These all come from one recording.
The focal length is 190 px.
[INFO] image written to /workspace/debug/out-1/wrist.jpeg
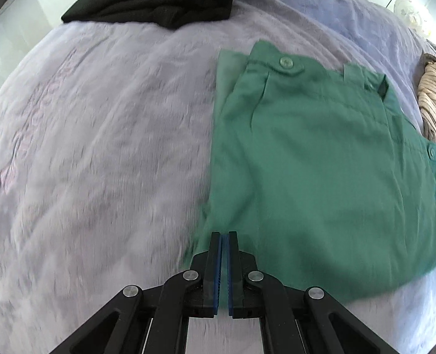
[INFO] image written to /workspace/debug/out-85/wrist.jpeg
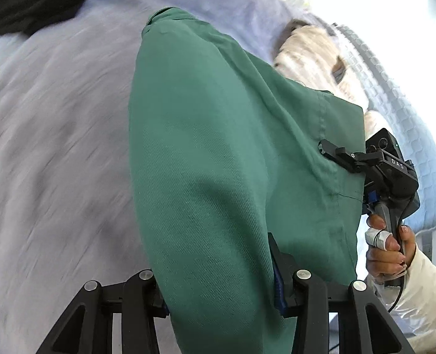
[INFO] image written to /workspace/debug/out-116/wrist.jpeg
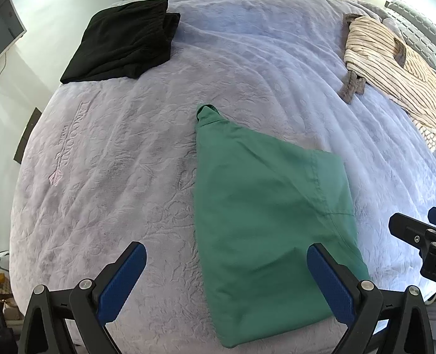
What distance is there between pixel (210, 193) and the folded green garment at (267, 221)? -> Around 9.4 cm.
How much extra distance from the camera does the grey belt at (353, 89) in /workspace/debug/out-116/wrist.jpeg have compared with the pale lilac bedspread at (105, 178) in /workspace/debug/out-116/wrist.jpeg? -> Around 7.9 cm.
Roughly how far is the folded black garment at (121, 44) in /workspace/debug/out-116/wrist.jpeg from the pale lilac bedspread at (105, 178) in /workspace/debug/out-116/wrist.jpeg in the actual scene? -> Around 45.8 cm.
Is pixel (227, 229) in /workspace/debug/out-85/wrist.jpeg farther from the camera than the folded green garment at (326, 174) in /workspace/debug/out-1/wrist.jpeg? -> No.
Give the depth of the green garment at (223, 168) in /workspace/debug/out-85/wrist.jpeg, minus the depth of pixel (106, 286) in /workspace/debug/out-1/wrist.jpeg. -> -4.9 cm.
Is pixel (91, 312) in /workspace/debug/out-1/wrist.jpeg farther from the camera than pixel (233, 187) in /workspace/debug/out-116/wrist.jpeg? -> No.
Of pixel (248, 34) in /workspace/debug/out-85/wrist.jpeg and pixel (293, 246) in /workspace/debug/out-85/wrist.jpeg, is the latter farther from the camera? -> No.
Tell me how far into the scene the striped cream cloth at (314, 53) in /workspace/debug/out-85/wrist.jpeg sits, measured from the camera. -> Around 53.5 cm.
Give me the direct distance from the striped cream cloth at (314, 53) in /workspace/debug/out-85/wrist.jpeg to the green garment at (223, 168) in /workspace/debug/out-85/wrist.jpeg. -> Around 72.2 cm.
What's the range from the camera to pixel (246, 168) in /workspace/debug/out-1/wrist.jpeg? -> Around 16.3 cm.
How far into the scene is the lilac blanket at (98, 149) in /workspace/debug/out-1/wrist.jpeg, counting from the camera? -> Around 17.7 cm.
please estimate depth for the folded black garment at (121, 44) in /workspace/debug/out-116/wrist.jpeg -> Around 46.0 cm.
